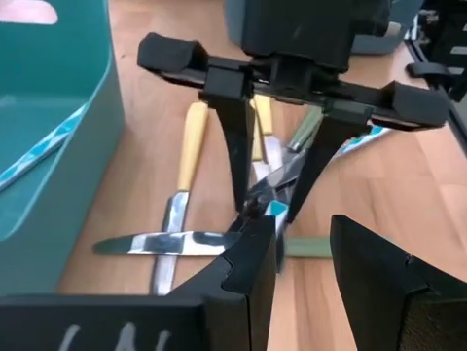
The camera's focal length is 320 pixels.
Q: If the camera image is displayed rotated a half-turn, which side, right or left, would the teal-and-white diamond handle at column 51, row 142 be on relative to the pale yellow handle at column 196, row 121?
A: right
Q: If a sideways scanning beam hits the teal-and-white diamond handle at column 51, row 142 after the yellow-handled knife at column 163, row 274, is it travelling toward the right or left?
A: left
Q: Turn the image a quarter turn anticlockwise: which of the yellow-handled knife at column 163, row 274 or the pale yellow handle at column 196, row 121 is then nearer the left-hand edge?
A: the pale yellow handle
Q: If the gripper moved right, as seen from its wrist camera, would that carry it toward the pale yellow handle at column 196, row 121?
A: no
